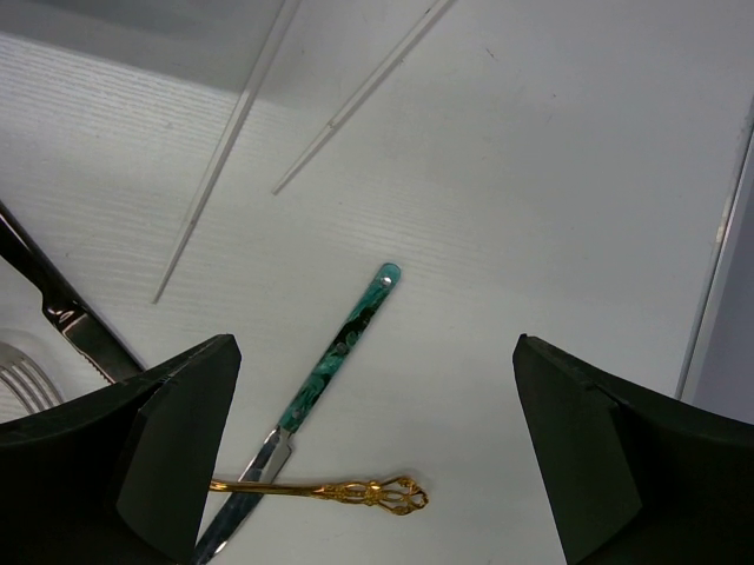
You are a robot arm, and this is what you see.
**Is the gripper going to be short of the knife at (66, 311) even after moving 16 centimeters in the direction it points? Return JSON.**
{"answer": false}

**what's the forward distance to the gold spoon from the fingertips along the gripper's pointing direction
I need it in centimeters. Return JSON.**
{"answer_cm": 0.6}

